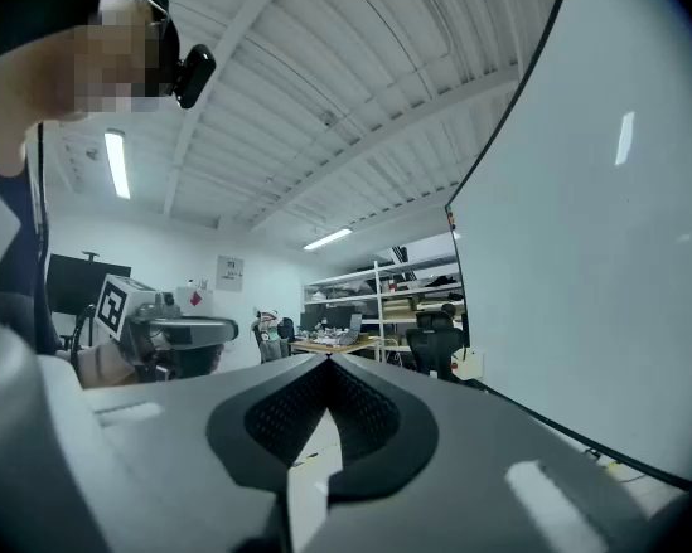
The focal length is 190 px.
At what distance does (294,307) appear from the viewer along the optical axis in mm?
3788

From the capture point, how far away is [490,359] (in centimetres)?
65.7

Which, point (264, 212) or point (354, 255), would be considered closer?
point (264, 212)

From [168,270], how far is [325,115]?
9.534 feet

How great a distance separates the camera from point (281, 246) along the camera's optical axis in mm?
3760

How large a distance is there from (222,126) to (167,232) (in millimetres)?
1998

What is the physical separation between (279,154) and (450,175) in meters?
2.21

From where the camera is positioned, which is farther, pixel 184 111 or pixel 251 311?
pixel 251 311

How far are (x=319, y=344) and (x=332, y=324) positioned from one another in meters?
0.61

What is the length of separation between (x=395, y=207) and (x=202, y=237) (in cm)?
324.3

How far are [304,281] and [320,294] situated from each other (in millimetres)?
473

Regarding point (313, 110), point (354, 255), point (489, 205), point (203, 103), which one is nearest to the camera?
point (489, 205)

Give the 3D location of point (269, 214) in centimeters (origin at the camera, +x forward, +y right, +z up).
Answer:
(270.1, -117.6, 94.7)

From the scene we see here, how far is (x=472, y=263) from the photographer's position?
0.78 m

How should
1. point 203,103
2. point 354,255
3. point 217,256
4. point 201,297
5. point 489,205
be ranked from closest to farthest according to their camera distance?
point 489,205
point 203,103
point 201,297
point 217,256
point 354,255

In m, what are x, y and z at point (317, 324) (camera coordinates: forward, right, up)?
(3.347, -0.507, -0.858)

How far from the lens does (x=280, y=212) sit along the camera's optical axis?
2.60m

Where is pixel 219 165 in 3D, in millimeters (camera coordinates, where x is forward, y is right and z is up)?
(1728, -1445, 1276)

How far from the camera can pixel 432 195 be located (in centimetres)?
266.7

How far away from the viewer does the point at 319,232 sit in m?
3.75

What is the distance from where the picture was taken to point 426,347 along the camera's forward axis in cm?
154.1

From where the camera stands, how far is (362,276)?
10.991 feet

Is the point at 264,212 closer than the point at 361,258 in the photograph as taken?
Yes
